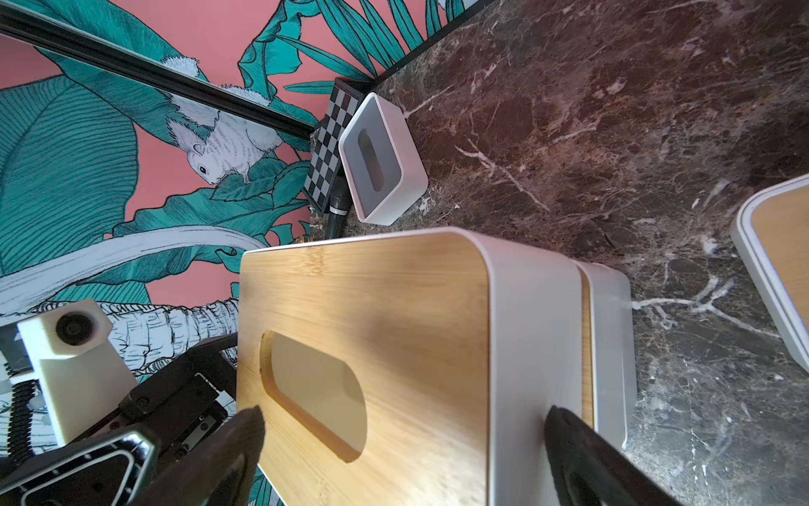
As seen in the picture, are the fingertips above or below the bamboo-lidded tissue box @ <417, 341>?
below

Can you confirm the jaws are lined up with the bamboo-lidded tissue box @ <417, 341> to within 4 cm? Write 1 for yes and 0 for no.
1

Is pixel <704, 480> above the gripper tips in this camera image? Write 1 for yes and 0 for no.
0

